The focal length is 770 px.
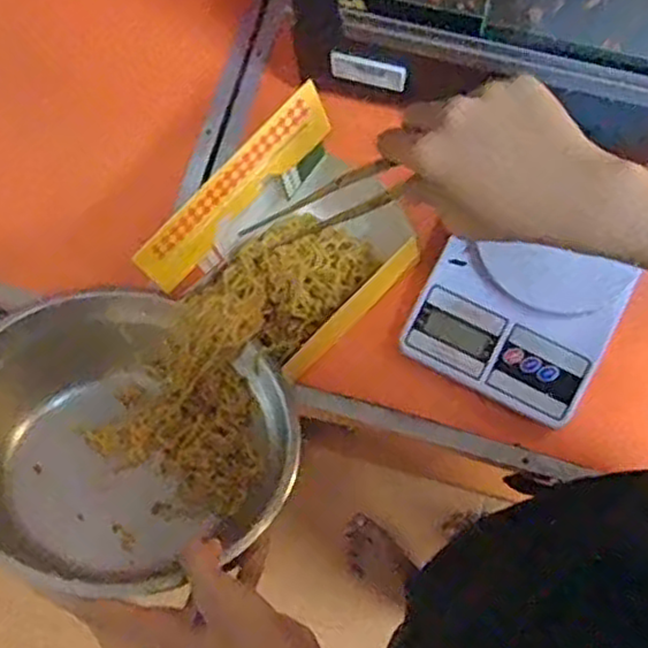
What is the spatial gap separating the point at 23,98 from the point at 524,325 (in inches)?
20.52

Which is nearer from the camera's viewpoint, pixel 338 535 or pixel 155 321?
pixel 155 321

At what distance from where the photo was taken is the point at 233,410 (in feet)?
1.914

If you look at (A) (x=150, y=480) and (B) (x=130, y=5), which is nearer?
(A) (x=150, y=480)

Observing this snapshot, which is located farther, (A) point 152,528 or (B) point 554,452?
(B) point 554,452

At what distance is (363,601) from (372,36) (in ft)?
3.343

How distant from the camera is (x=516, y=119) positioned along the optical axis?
404 millimetres

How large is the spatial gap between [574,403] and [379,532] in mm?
823

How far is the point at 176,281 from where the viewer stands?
0.543 m

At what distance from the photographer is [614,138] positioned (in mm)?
610

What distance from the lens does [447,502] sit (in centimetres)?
140.7

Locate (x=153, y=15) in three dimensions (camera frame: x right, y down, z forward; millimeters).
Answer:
(-164, -297, 756)

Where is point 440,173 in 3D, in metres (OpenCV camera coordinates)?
(0.062, -0.080, 0.414)

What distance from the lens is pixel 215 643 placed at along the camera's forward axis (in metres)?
0.430

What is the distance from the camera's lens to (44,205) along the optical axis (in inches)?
30.54

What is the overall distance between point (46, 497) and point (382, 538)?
2.975ft

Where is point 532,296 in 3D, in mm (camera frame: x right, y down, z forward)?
(168, -22, 618)

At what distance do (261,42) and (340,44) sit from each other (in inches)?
4.73

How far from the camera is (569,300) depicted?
616 mm

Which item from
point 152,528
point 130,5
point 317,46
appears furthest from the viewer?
point 130,5

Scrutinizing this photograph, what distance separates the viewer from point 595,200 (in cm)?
40.0

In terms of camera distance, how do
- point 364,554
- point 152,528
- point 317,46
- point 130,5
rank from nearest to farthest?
1. point 152,528
2. point 317,46
3. point 130,5
4. point 364,554

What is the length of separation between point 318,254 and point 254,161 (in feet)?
0.370
